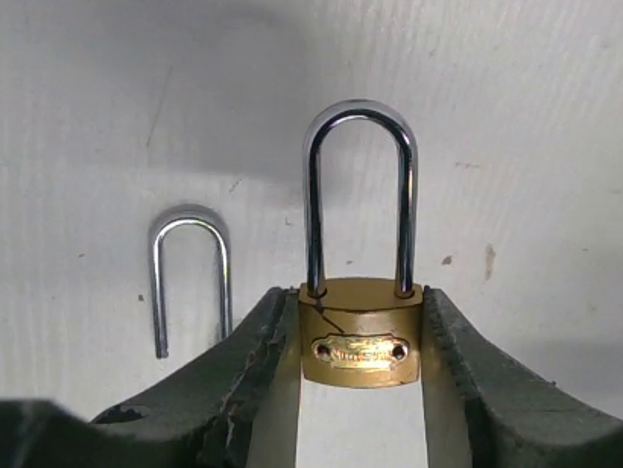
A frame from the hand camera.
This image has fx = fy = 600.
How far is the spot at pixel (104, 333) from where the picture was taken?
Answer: 20.0 centimetres
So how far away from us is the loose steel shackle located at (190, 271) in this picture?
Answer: 19.2 centimetres
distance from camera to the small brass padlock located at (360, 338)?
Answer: 14.2 centimetres
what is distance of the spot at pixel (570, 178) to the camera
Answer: 19.5 centimetres
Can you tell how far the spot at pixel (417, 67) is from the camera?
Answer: 16.8 centimetres
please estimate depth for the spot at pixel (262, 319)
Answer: 11.8 centimetres
